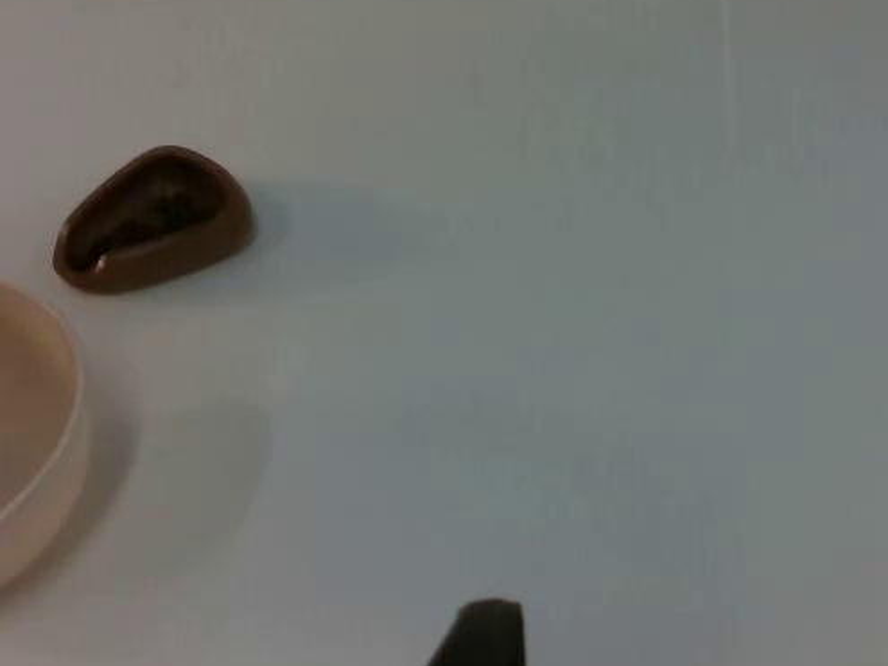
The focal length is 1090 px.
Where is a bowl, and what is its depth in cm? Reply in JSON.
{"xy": [38, 512], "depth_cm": 39.3}
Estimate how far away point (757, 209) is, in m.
0.569
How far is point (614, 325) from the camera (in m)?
0.515
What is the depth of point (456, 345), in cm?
50.6
